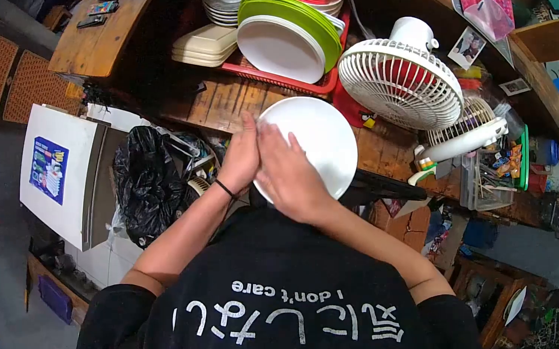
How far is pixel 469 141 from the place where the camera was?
0.361 metres

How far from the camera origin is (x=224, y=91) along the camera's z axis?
21.17 inches

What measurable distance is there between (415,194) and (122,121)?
1.986 metres

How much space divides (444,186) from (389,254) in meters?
0.460

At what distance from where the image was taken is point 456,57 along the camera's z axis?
1.077 feet

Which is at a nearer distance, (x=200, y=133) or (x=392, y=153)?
(x=392, y=153)

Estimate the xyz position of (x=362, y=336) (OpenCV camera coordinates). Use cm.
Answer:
(7.2, 14.3, 15.6)

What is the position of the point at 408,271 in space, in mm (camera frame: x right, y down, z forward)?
(200, 154, 294)

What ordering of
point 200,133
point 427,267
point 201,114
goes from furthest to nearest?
point 200,133 → point 201,114 → point 427,267

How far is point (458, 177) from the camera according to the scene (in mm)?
590

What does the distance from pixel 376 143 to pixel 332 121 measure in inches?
8.90

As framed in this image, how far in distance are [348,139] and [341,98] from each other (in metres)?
0.171

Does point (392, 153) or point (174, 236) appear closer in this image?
point (174, 236)

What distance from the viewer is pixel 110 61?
8.79 inches

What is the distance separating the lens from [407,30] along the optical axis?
28.7 centimetres

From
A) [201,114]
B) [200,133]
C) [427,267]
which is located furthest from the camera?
[200,133]

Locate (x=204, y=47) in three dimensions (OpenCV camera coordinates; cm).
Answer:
(-15.1, -25.2, 39.1)

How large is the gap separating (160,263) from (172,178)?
376 mm

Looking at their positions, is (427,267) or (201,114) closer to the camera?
(427,267)

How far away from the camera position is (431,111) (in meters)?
0.268

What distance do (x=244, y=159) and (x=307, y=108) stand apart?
15.9cm

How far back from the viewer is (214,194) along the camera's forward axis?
13.14 inches

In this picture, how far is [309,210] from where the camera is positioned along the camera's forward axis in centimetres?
35.2
